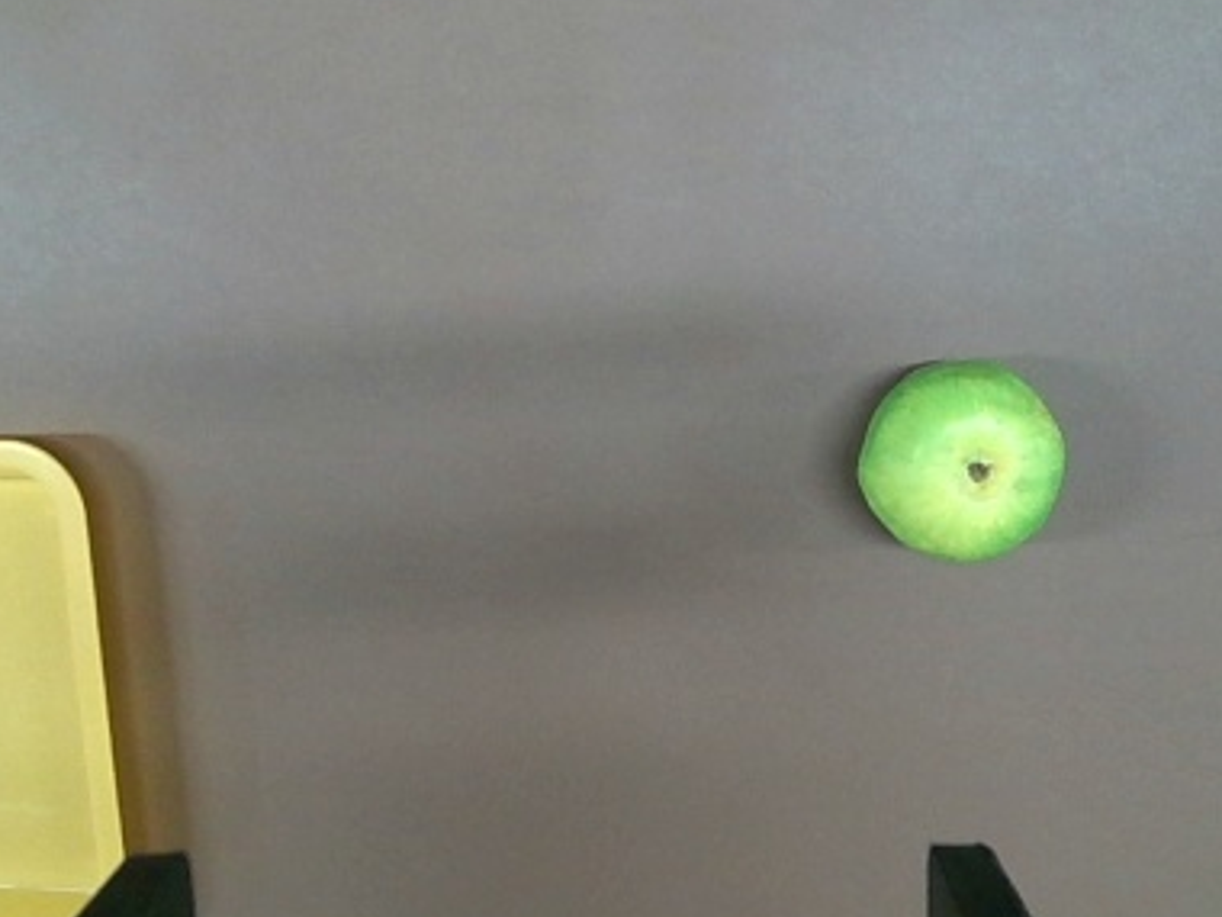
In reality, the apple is 74 mm wide.
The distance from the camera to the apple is 456 mm.
